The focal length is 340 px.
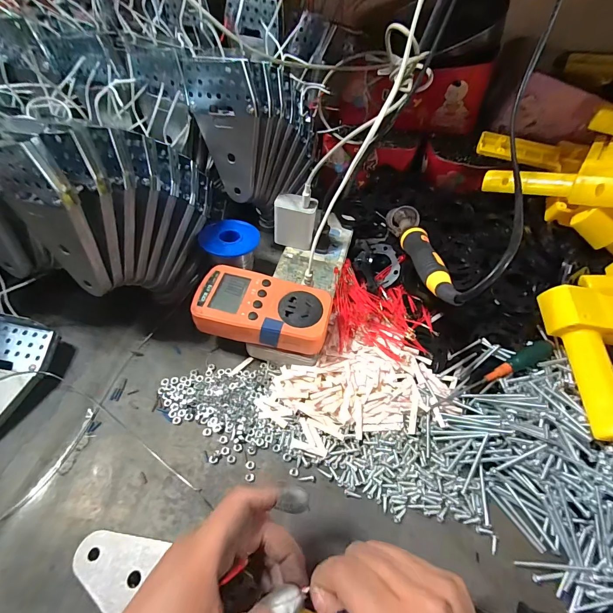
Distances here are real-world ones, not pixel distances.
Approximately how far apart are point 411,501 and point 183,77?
44.2 cm

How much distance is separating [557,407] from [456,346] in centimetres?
10.5

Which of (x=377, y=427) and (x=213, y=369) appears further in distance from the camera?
(x=213, y=369)

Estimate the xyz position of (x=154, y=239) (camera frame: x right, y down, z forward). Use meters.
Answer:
(-0.150, -0.066, 0.335)

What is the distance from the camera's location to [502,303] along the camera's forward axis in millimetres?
389

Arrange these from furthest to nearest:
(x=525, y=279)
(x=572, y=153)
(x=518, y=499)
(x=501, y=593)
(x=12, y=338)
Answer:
(x=572, y=153) → (x=525, y=279) → (x=12, y=338) → (x=518, y=499) → (x=501, y=593)

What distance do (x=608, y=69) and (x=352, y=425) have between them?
0.653 meters

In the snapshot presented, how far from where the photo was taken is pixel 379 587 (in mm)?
177

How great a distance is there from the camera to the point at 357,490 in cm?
29.2

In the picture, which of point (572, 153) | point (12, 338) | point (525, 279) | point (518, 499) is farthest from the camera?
point (572, 153)

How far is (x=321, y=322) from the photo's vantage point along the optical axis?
1.042ft

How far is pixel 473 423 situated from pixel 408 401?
0.062 meters

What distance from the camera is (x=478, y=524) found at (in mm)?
284

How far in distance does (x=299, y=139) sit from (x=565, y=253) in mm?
345

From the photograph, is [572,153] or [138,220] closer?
[138,220]

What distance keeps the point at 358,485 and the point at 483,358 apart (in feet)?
0.615

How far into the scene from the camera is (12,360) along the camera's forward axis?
1.057 feet

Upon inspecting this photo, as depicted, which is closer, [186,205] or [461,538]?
[461,538]

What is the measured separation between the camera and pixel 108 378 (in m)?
0.340

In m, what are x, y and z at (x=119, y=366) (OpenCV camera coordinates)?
(-0.190, 0.062, 0.347)

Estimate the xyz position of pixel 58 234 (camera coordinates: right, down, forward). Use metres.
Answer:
(-0.197, -0.057, 0.270)

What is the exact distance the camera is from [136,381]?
34.1cm

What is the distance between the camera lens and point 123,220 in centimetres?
29.5
